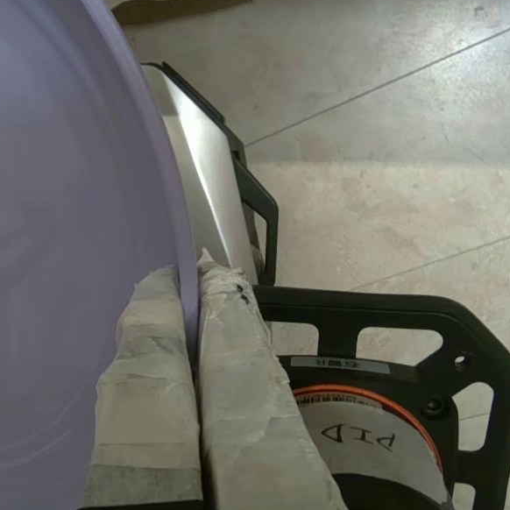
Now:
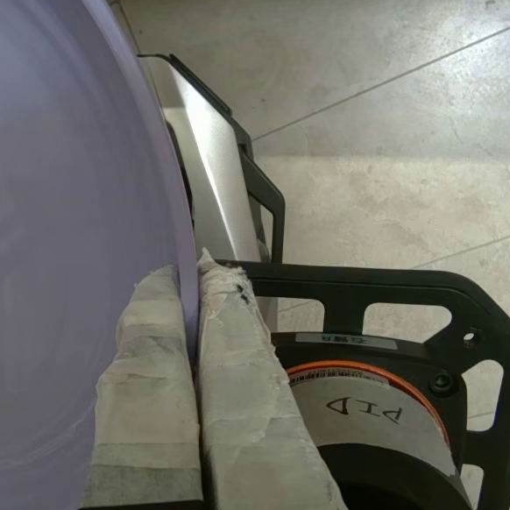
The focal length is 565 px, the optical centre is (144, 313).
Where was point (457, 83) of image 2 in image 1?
[448, 89]
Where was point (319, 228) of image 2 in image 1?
[312, 233]
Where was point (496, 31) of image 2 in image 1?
[485, 37]
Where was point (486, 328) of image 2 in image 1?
[476, 351]
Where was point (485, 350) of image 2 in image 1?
[474, 372]
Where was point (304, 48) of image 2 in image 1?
[296, 55]
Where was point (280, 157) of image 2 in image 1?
[273, 163]
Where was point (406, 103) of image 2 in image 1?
[397, 109]
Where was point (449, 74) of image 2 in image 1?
[440, 80]
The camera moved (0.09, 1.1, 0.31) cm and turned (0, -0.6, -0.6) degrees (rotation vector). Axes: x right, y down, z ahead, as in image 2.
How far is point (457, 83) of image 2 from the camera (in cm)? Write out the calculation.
In image 1: (448, 89)
Lens distortion: small
Corrected for the turn = (448, 89) rotated by (0, 0.6, 0.6) degrees = (458, 91)
Shift in y = 91 - 83 = 8 px, too small to triangulate
Depth by eye ≈ 92.2 cm
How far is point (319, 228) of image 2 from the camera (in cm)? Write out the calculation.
In image 1: (312, 233)
Lens distortion: small
Corrected for the turn = (312, 233) rotated by (0, 0.6, 0.6) degrees = (319, 235)
Shift in y = 235 - 228 = 7 px, too small to triangulate
Depth by eye ≈ 105.8 cm
